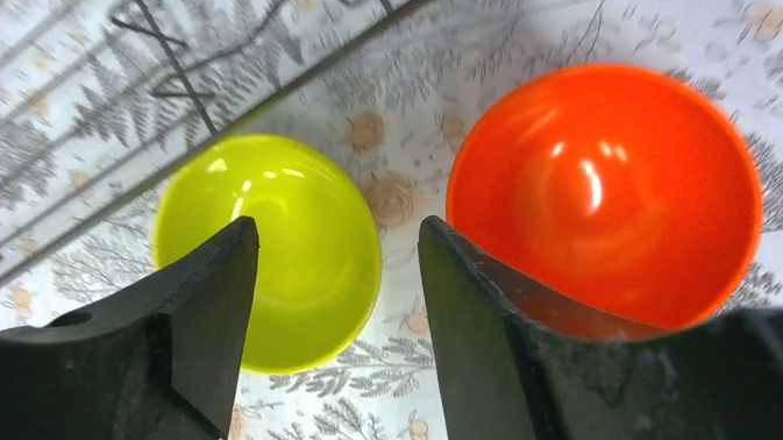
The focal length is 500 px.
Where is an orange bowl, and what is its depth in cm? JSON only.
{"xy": [604, 183], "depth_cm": 21.6}
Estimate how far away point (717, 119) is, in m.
0.181
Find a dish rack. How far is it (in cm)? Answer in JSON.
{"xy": [185, 70], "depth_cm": 29.0}
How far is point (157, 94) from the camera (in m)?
0.295
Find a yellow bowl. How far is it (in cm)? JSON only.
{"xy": [261, 177], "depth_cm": 26.0}
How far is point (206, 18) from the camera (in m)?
0.284
